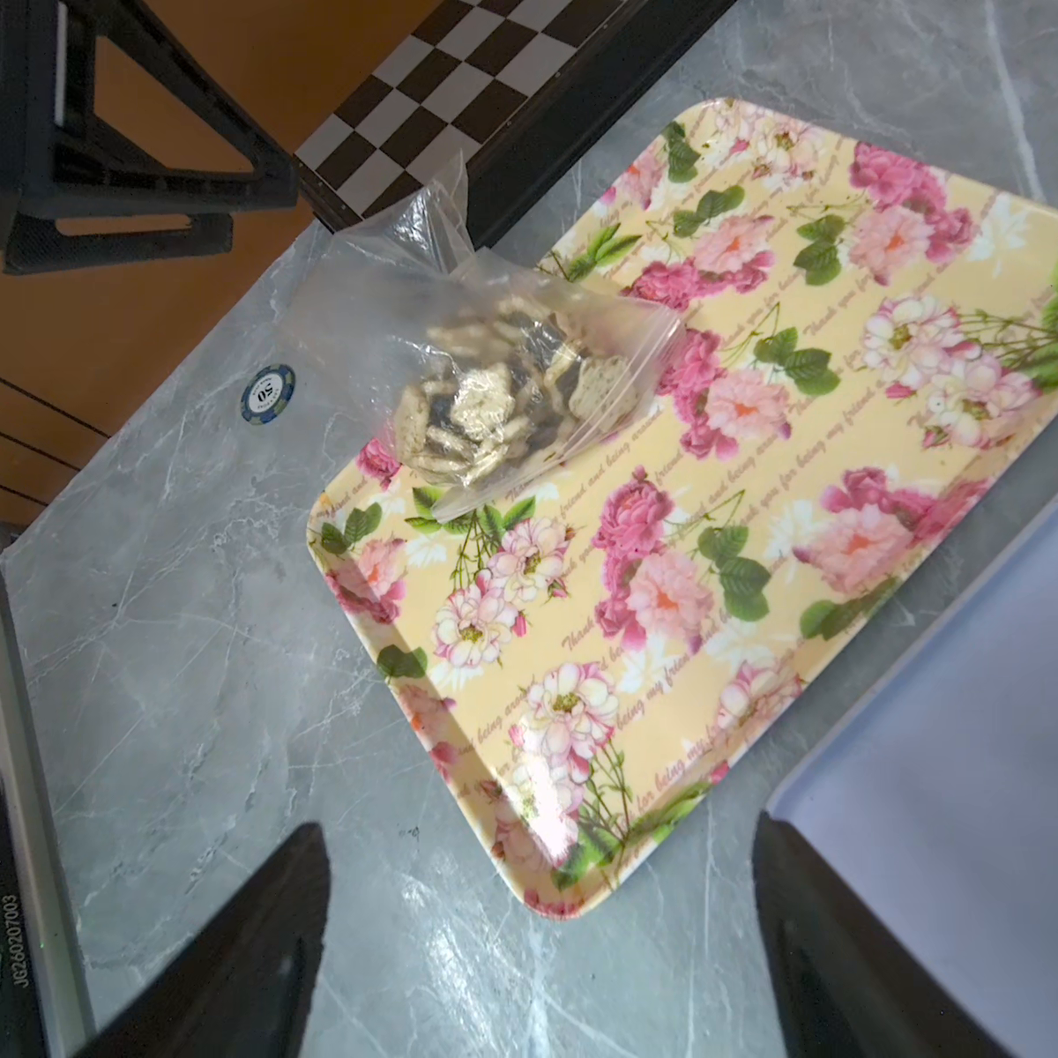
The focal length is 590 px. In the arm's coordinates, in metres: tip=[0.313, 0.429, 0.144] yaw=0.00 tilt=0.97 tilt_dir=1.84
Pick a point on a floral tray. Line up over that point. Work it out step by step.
Floral tray: at (592, 633)
Going straight down, the gripper lands at: (681, 841)
Offset right in the image ≈ -0.027 m
Offset up in the image ≈ 0.068 m
Image right, in the arm's axes = (cos(yaw), sin(yaw)) = (cos(0.00), sin(0.00)) = (1.000, 0.000)
Image up, in the arm's axes = (-sin(yaw), cos(yaw)) = (0.000, 1.000)
Move = offset right · image right + offset up · image up = -0.027 · (1.000, 0.000) + 0.068 · (0.000, 1.000) = (-0.027, 0.068) m
Goal = tip + move = (0.313, 0.429) + (-0.027, 0.068) = (0.286, 0.497) m
Length of the move = √((-0.027)² + 0.068²) = 0.073 m
Already lined up (within 0.02 m)? 0.073 ≥ 0.02, so no
